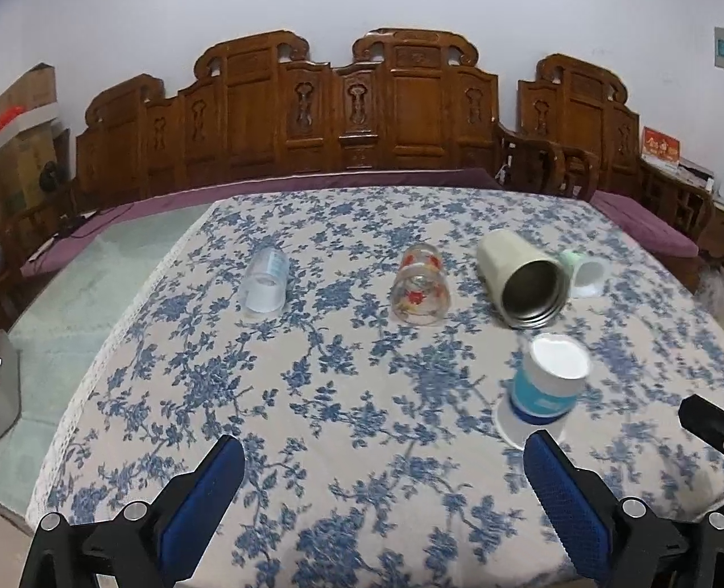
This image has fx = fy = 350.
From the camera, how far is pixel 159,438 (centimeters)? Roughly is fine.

The depth is 27 centimeters.

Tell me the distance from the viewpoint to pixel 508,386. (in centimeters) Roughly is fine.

I'd estimate 31 centimeters.

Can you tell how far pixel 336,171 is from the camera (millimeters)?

It's about 1420 millimeters away.

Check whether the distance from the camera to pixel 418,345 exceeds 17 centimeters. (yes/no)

yes

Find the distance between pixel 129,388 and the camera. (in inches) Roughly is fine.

Approximately 13 inches.

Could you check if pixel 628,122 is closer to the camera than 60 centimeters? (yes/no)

no

